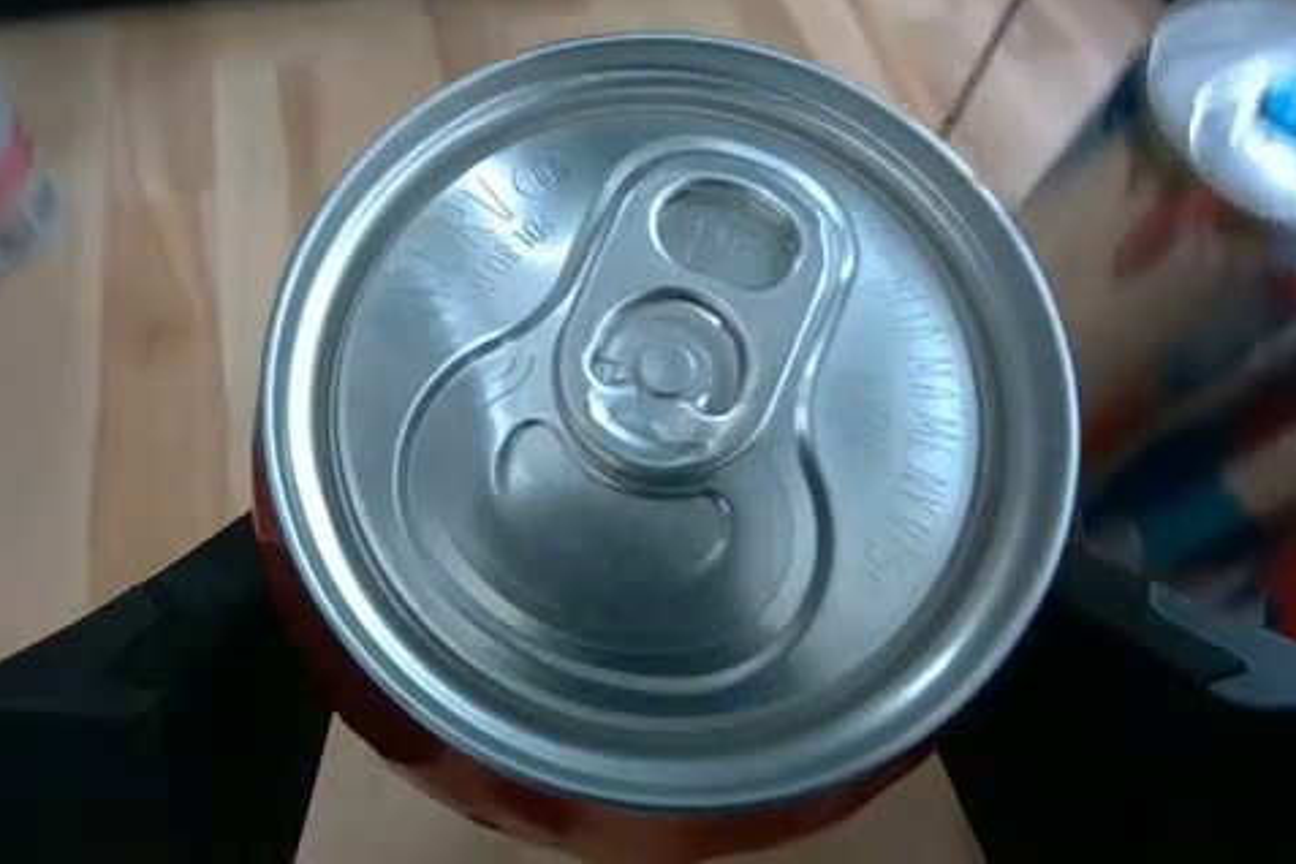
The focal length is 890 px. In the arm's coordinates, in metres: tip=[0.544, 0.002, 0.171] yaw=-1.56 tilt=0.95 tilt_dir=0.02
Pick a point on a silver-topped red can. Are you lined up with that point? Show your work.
Silver-topped red can: at (664, 455)
Where the gripper would land, going straight down: (637, 517)
Offset right in the image ≈ -0.001 m
Offset up in the image ≈ -0.014 m, ignoring height (the point only appears above the landing spot because of the viewpoint)
Image right, in the arm's axes = (cos(yaw), sin(yaw)) = (cos(-1.56), sin(-1.56)) = (0.011, -1.000)
Image up, in the arm's axes = (-sin(yaw), cos(yaw)) = (1.000, 0.011)
Move = offset right × image right + offset up × image up = -0.001 × (0.011, -1.000) + (-0.014) × (1.000, 0.011) = (-0.014, 0.001) m
Target = tip + move = (0.544, 0.002) + (-0.014, 0.001) = (0.530, 0.003) m
Distance to move = √((-0.014)² + 0.001²) = 0.014 m
Lined up (within 0.02 m)? 0.014 < 0.02, so yes
